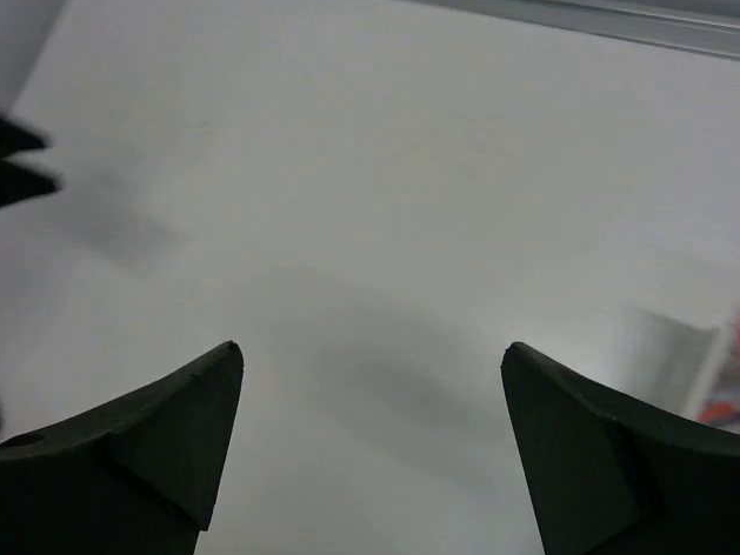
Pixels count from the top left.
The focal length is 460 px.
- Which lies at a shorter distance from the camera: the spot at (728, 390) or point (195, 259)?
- The spot at (728, 390).
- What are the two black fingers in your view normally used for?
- gripping objects
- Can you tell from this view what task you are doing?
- no, nothing is being held
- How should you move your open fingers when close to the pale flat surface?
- slowly, without scraping it
